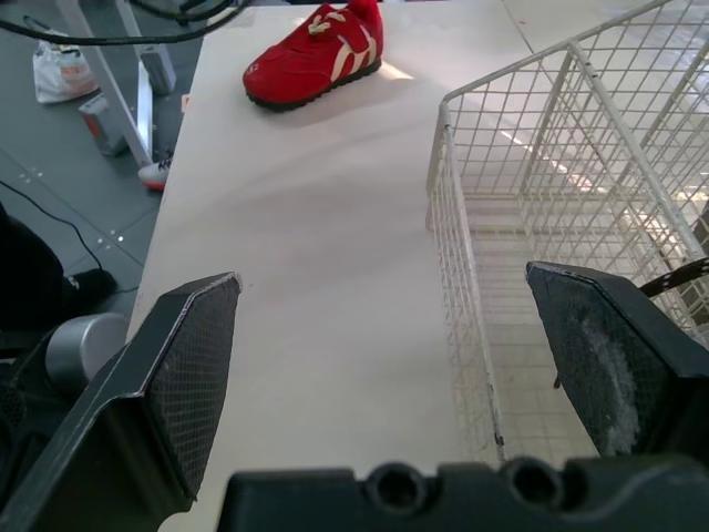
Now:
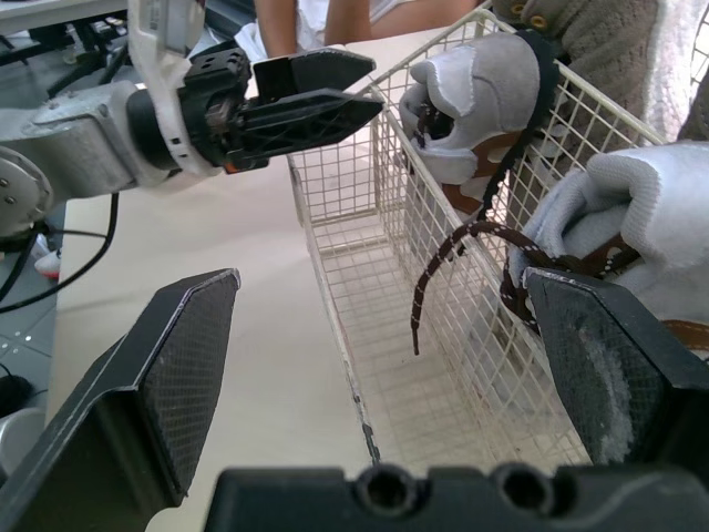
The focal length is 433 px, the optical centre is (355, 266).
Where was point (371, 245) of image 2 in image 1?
[504, 234]
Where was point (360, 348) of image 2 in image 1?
[473, 352]
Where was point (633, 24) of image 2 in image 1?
out of view
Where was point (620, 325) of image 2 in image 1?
on the gripper
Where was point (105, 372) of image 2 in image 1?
on the gripper
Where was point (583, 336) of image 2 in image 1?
on the gripper
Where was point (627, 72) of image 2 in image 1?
out of view
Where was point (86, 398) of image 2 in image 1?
on the gripper
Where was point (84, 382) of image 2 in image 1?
on the gripper
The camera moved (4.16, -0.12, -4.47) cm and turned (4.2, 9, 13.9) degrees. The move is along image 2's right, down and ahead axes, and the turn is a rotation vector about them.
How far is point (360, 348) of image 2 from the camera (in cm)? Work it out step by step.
Match in image 1: (473, 352)
Lens distortion: small
With the camera's turn undone = (473, 352) rotated by (-4.2, -9, -13.9) degrees = (425, 359)
Shift in x = 425 − 360 = 65 px
Pixels from centre = 425 − 355 = 70 px
Depth = (focal length × move right − pixels from centre × move ahead) / shift = (433 × 4.16 − 70 × (-4.47)) / 65 = (1801.28 − (-312.9)) / 65 = 2114.18 / 65 = 32.5 cm
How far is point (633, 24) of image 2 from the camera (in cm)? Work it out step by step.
Match in image 1: out of view, so can't triangulate
Depth ≈ 19.2 cm
